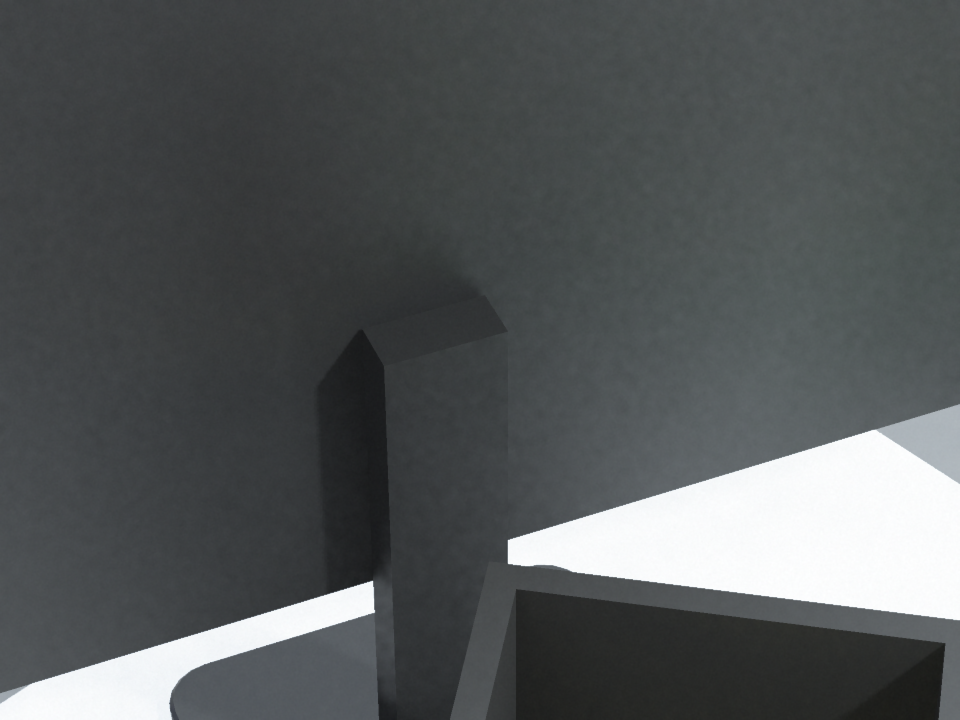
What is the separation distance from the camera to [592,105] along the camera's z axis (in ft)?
4.047

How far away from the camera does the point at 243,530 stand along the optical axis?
4.296 ft

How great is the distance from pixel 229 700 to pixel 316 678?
4.4 cm

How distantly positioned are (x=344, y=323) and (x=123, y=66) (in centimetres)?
17.5

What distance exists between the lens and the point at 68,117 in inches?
44.65

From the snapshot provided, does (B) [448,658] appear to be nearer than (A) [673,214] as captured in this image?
No

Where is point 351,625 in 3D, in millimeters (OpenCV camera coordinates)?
(-63, 131, 1503)

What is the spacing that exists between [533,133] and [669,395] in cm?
18.1

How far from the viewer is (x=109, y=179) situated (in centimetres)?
116.0

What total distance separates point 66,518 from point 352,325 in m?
0.144

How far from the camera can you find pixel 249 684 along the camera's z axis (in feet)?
4.839

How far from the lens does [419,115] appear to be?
1201 mm

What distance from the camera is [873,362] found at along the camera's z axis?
1.403 meters

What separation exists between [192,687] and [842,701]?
370 mm

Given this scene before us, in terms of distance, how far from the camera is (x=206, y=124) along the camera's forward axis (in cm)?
116.2

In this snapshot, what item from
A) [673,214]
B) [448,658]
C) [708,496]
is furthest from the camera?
[708,496]

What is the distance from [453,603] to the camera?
53.24 inches

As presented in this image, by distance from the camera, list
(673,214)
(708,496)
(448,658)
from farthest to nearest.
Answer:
1. (708,496)
2. (448,658)
3. (673,214)

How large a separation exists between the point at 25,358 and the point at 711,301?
1.024 ft

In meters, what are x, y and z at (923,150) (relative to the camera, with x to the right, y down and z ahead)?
(0.193, -0.091, 1.326)

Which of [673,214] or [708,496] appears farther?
[708,496]

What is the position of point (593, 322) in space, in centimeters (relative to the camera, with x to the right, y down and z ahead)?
(4.9, -1.6, 131.3)
